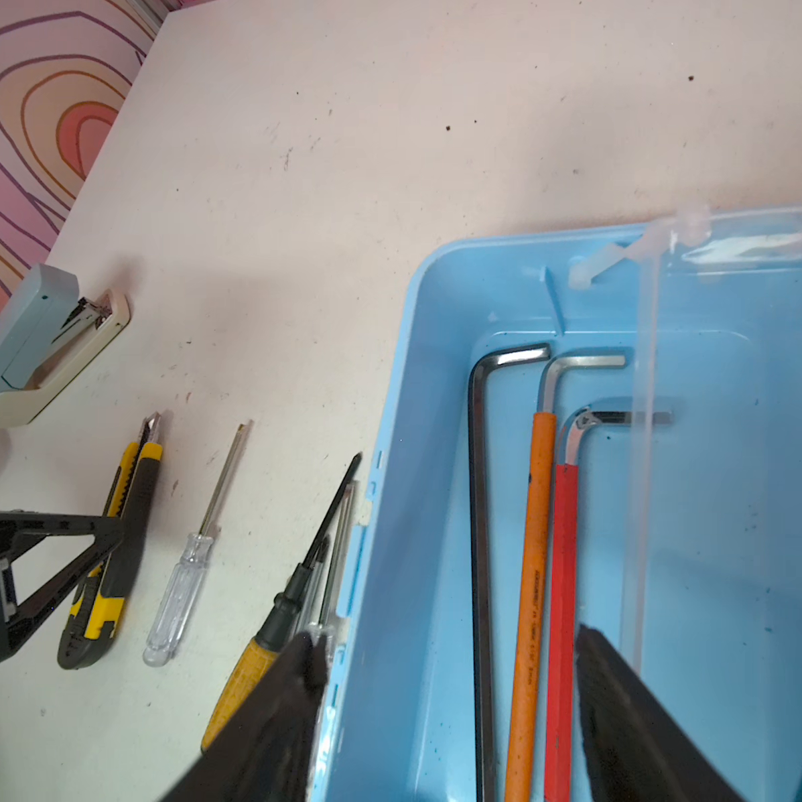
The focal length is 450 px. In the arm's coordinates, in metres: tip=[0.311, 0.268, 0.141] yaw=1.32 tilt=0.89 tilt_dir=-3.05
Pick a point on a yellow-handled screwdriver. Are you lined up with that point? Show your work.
Yellow-handled screwdriver: at (283, 619)
Going straight down, the gripper lands at: (539, 614)
Error right in the picture ≈ -0.139 m
Error up in the picture ≈ -0.005 m
Picture right, in the arm's axes = (cos(yaw), sin(yaw)) = (cos(1.32), sin(1.32)) = (0.248, 0.969)
Picture up, in the arm's axes = (-sin(yaw), cos(yaw)) = (-0.969, 0.248)
Move = error right * picture right + error up * picture up = -0.139 * (0.248, 0.969) + (-0.005) * (-0.969, 0.248) = (-0.030, -0.136) m
New position = tip + move = (0.311, 0.268) + (-0.030, -0.136) = (0.281, 0.132) m
Length of the move = sqrt((-0.030)^2 + (-0.136)^2) = 0.139 m
Lined up (within 0.02 m)? 0.139 >= 0.02, so no
